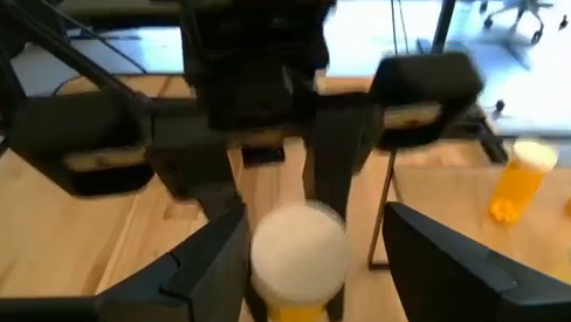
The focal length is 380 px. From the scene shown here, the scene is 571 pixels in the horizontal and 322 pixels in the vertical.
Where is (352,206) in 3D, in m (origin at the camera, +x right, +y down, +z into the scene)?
(0.086, 0.058, 0.484)

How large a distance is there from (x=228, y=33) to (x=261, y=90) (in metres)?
0.024

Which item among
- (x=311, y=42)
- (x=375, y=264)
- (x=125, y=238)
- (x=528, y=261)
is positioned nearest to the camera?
(x=311, y=42)

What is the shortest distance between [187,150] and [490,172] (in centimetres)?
26.9

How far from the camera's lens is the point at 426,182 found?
31.0 centimetres

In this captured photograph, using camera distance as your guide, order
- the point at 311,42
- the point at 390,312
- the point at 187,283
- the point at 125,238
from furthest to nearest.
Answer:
the point at 125,238 → the point at 390,312 → the point at 311,42 → the point at 187,283

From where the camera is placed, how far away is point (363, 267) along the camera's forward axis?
1.371ft

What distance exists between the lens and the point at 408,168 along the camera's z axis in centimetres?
32.4

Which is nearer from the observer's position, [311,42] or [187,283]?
[187,283]

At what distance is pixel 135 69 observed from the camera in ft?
2.458

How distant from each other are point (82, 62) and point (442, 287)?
588 mm

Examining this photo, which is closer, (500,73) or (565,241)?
(565,241)

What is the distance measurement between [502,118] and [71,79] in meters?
2.142

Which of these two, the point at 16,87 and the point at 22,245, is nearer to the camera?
the point at 22,245

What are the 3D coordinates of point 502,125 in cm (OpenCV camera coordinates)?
(119.1, -19.3, 206.4)

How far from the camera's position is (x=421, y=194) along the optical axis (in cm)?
30.0

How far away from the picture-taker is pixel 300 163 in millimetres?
547

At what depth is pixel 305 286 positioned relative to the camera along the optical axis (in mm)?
97

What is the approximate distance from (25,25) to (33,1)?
0.215ft

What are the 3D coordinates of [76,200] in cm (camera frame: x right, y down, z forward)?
(-27.1, 5.1, 49.1)

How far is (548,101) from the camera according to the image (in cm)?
224.5

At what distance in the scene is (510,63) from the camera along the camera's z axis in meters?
2.607

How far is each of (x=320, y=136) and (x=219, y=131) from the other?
1.58 inches
